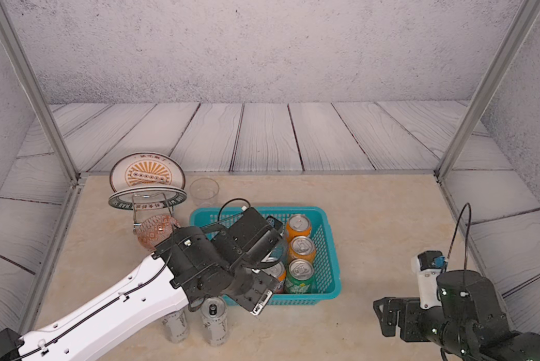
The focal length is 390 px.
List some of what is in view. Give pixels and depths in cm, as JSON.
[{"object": "metal wire plate rack", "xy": [166, 206], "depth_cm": 107.3}, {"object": "green soda can", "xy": [301, 274], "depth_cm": 87.5}, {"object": "green rimmed flat plate", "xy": [145, 197], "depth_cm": 99.7}, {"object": "upright plate with sunburst", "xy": [139, 169], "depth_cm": 103.1}, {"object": "clear drinking glass", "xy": [204, 190], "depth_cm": 113.5}]
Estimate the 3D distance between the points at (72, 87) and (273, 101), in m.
0.541
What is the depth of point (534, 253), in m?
0.897
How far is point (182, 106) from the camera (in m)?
1.085
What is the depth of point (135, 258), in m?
1.033
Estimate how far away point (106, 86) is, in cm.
104.2
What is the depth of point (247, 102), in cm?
107.8
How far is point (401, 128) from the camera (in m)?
1.143
